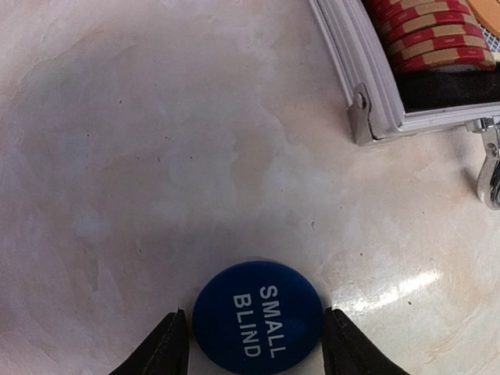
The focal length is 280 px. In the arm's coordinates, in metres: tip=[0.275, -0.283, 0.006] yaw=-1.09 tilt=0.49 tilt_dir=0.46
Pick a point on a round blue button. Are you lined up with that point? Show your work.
Round blue button: at (258, 314)
Where the gripper would land: (254, 324)
Offset right in the picture ≈ 0.002 m
Offset up in the picture ≈ 0.006 m
Picture right, in the arm's axes = (cos(yaw), sin(yaw)) = (cos(-1.09), sin(-1.09)) = (0.462, -0.887)
Picture up, in the arm's axes = (-sin(yaw), cos(yaw)) = (0.887, 0.462)
Move = offset right × picture right + offset up × picture up = 0.002 × (0.462, -0.887) + 0.006 × (0.887, 0.462) = (0.006, 0.001) m
Goal = tip + move = (0.275, -0.283) + (0.006, 0.001) = (0.281, -0.282) m
Length of the move = √(0.006² + 0.001²) = 0.006 m
Lined up (within 0.02 m)? 0.006 < 0.02, so yes
